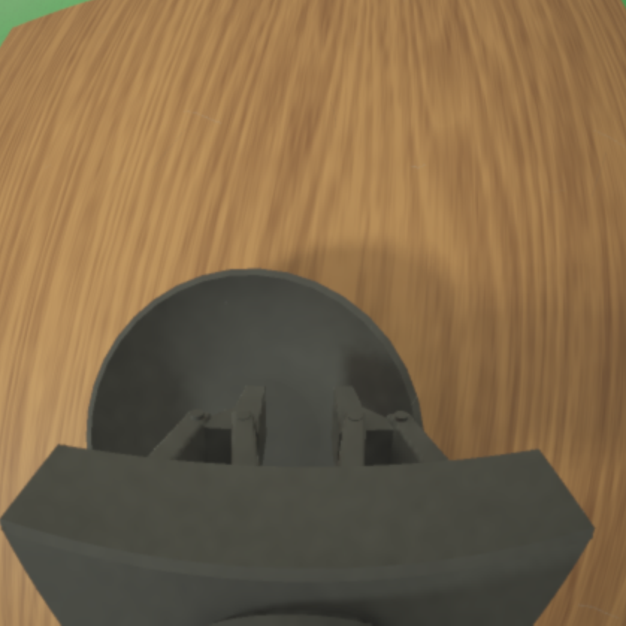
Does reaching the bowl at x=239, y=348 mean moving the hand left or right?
left
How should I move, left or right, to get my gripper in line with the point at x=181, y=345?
left
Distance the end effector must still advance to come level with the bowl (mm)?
50
